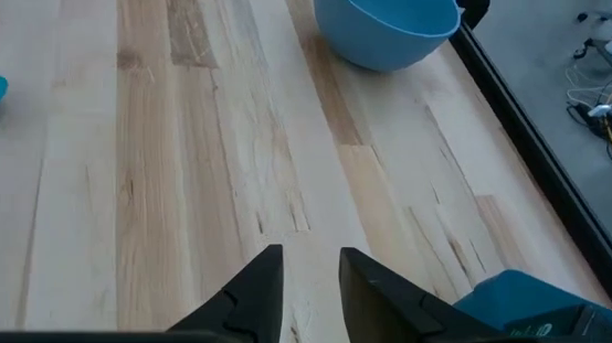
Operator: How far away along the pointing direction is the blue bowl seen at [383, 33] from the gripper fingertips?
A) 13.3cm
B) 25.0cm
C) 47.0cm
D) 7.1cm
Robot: B)
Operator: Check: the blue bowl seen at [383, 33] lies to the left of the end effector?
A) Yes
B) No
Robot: B)
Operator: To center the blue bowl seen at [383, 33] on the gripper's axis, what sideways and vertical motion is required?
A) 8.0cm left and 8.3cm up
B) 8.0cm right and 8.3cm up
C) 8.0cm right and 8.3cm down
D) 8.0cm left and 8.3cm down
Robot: B)
